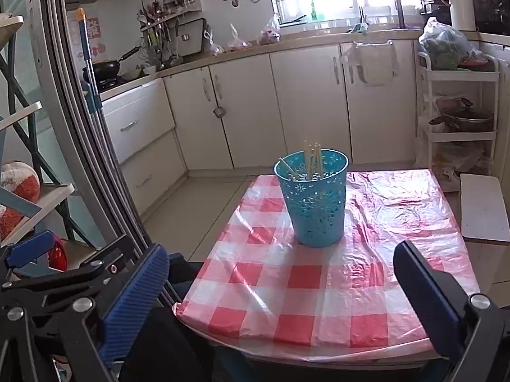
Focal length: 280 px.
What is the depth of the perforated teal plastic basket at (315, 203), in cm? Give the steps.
Physical span ≈ 10.8 cm
Edge pixels: (287, 208), (345, 192)
Span in pixels = sqrt((345 - 287)^2 + (208 - 192)^2) = 60 px
Distance from the camera = focal length * physical span / span in pixels = 280 * 10.8 / 60 = 50.4 cm
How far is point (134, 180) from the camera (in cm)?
137.7
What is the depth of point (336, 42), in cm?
124.7
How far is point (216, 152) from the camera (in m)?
1.741
